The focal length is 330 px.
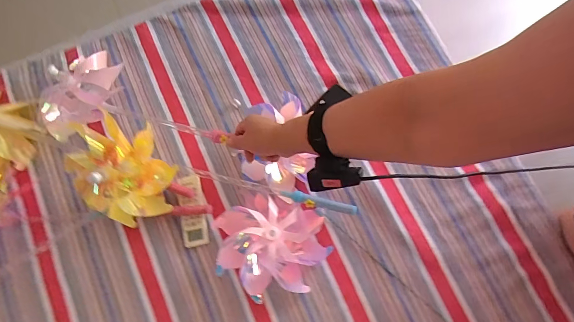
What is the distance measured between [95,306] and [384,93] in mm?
631

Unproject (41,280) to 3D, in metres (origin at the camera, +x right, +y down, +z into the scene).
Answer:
(-0.443, 0.218, 0.640)

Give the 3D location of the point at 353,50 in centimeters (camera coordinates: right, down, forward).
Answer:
(15.4, -25.5, 75.6)

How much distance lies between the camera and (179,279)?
63.7cm

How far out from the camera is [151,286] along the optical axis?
635 mm

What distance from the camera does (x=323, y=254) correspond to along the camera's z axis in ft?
2.04

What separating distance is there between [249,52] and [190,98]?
0.546 ft

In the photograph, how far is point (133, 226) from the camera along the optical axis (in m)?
0.66

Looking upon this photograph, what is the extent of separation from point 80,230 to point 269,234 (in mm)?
361

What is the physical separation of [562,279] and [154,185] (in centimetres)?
75.7

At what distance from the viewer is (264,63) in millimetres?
751

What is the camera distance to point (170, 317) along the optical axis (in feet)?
2.04

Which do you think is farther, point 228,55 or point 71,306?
point 228,55

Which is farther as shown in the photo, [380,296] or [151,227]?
[151,227]

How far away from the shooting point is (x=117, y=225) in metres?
0.66

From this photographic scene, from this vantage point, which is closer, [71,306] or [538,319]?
[538,319]

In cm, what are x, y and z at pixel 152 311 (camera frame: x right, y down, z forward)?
(-24.3, 27.5, 62.5)

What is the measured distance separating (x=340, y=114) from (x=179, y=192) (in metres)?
0.40

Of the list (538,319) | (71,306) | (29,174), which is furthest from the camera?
(29,174)

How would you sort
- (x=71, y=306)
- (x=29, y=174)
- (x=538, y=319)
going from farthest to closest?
(x=29, y=174)
(x=71, y=306)
(x=538, y=319)

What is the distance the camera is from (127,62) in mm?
771

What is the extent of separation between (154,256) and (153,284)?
0.168ft

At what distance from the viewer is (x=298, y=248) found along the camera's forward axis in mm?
616
